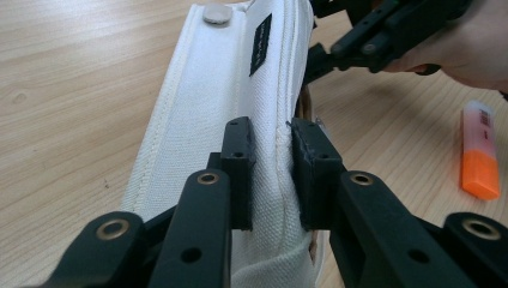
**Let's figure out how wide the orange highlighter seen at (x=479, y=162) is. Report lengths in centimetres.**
Probably around 2.8cm.

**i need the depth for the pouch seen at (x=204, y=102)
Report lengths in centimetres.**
The pouch seen at (x=204, y=102) sits about 19.7cm away.

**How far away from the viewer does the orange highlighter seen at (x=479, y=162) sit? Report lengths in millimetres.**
Roughly 220mm from the viewpoint.

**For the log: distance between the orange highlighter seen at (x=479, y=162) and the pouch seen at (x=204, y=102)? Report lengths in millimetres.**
Around 237mm.

